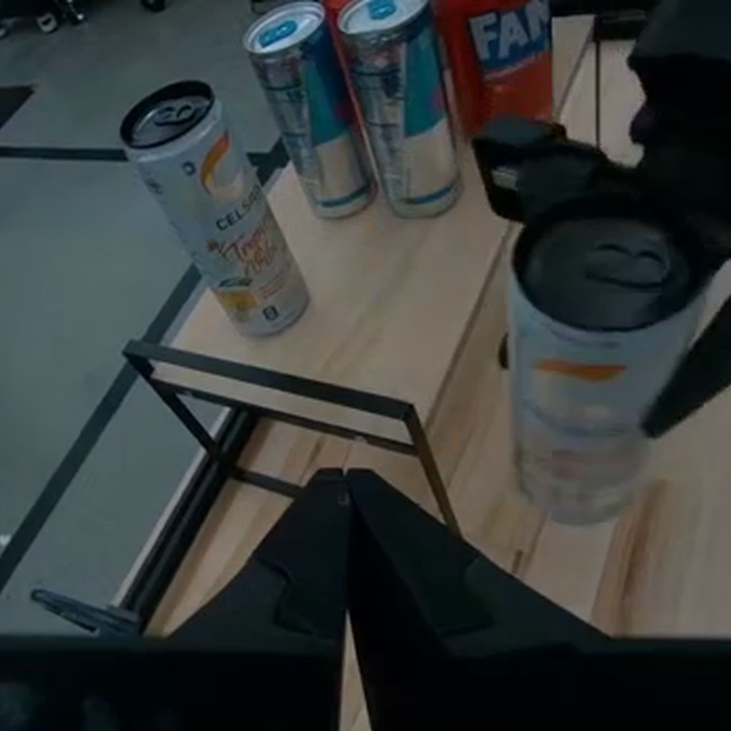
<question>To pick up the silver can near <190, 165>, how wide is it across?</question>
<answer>About 5.1 centimeters</answer>
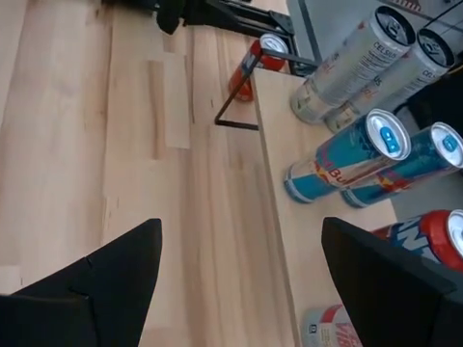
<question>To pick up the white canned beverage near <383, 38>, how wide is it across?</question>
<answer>About 5.2 centimeters</answer>
